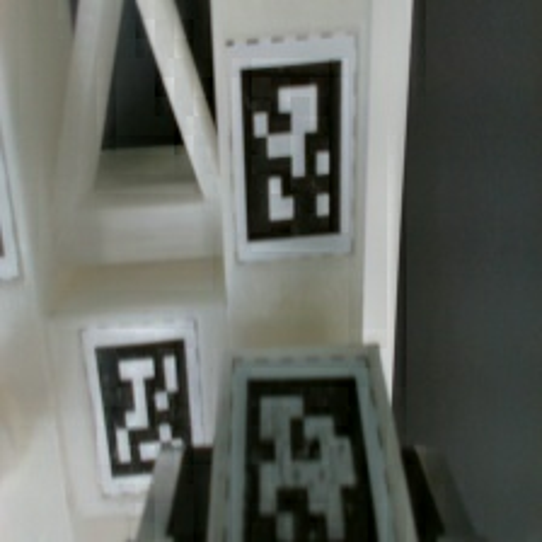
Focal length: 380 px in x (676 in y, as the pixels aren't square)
Who's closer to the camera, pixel (509, 327) or pixel (56, 124)?
Answer: Pixel (56, 124), by the look of it.
Compute the norm of the vector from pixel (441, 422) to pixel (429, 248).
Answer: My estimate is 5.9 centimeters.
Under 42 centimeters from the camera, pixel (429, 248)?
Answer: Yes
What depth does the camera see pixel (441, 422) at?
Answer: Looks like 20.8 centimeters.
Less than 7 centimeters from the camera: is that where pixel (129, 499) is?
Answer: No
Is the gap between the camera and pixel (410, 429) smaller than 10 centimeters?
Answer: No
Is pixel (444, 245) nearer than 40 centimeters to the camera or not?
Answer: Yes
